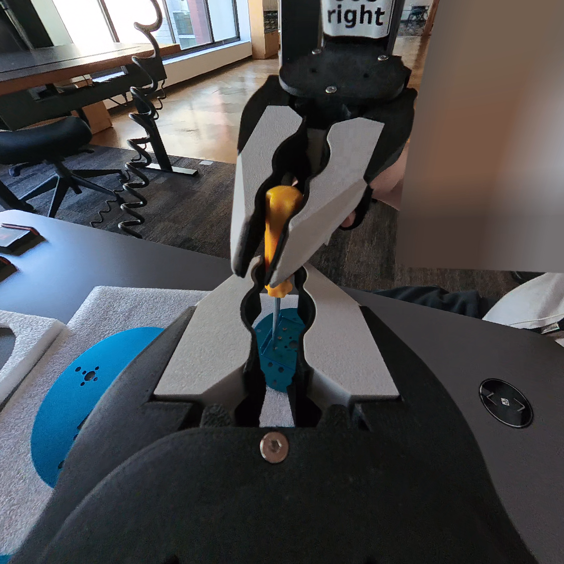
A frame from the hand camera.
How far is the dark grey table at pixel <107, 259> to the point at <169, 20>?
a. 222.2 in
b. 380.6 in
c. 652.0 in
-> a
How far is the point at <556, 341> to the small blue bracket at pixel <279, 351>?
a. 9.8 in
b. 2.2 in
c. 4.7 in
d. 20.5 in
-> a
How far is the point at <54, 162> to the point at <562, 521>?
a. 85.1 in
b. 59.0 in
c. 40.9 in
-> a
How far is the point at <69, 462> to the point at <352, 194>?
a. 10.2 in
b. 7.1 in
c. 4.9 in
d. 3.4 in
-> c
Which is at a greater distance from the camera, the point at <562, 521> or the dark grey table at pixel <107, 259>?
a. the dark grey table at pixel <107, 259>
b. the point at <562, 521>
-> a
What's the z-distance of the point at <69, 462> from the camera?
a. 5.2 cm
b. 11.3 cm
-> a
